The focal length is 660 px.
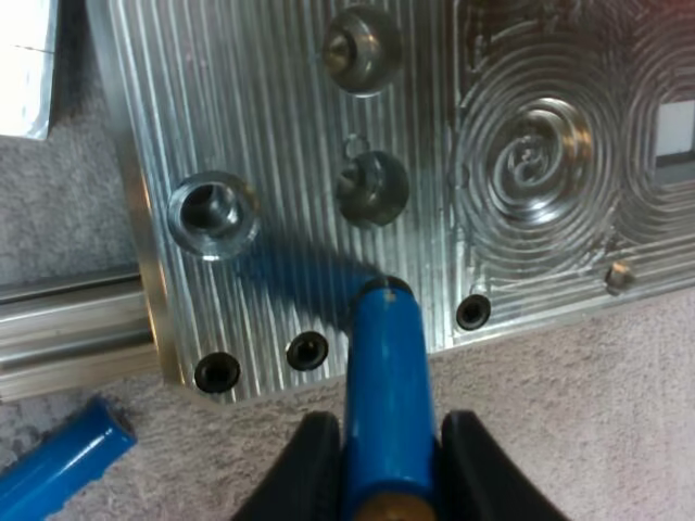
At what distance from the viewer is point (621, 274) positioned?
19.0cm

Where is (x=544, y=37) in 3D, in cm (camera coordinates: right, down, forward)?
(4.5, -5.5, 15.8)

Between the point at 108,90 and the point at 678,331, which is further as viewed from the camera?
the point at 678,331

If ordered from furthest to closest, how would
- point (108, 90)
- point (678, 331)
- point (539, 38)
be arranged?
point (678, 331) → point (539, 38) → point (108, 90)

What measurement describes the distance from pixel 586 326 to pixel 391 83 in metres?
0.164

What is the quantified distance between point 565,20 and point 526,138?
0.094ft

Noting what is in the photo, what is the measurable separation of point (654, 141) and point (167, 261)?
131 millimetres

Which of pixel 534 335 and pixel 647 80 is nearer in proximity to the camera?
pixel 647 80

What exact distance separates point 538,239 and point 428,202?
0.035m

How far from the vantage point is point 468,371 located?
0.834 ft

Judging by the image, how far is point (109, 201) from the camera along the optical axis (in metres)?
0.189

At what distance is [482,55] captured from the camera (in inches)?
6.06

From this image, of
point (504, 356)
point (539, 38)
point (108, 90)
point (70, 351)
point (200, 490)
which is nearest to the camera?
point (108, 90)

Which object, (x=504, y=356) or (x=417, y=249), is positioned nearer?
(x=417, y=249)

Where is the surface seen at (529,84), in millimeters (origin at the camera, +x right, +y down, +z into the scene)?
(42, -45, 161)

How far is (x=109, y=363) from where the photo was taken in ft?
0.595

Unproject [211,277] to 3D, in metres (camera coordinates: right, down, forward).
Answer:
(-0.032, 0.001, 0.147)

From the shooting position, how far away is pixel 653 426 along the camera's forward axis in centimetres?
30.2

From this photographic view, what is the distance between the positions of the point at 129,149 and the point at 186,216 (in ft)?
0.058

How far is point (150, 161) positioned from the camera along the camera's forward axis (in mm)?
136

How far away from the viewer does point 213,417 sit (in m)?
0.222

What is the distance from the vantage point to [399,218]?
0.159m
